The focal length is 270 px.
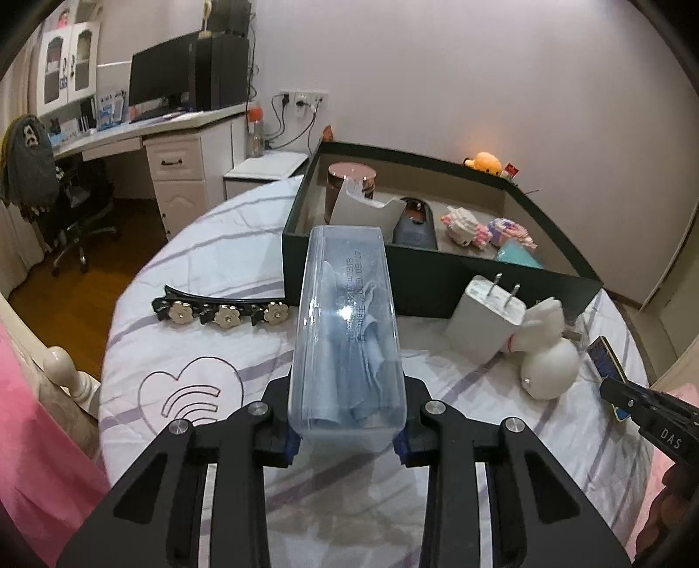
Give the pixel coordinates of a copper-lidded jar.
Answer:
(335,195)

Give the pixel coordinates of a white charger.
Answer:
(487, 321)

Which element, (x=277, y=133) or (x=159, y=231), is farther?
(x=159, y=231)

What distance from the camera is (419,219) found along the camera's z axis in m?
0.25

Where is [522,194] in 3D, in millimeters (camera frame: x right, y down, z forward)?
(244, -127, 292)

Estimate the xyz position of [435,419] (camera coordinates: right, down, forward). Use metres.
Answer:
(0.029, 0.041, 0.073)

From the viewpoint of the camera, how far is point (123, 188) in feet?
4.94

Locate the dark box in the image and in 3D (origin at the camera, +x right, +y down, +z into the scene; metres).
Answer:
(426,282), at (0.051, -0.003, 0.162)

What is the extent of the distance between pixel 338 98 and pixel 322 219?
1193mm

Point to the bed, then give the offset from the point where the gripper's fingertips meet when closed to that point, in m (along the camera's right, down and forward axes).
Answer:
[197,358], offset (-0.083, 0.006, 0.004)

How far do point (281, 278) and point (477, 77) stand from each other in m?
1.42

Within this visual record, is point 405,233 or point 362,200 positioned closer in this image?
point 362,200

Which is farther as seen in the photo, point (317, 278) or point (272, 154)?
point (272, 154)

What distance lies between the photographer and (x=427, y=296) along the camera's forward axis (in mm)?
171

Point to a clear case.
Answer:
(347, 323)

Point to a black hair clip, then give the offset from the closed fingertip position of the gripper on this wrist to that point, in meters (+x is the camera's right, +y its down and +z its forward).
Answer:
(223,308), offset (-0.071, -0.022, 0.019)

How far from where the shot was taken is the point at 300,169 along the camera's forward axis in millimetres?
1196

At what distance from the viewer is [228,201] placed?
0.28 meters

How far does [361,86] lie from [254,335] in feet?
4.39

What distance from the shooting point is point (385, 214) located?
19.3 centimetres

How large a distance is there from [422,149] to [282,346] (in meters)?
1.37

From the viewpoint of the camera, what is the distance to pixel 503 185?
33.0 cm

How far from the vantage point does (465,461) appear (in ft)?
0.18
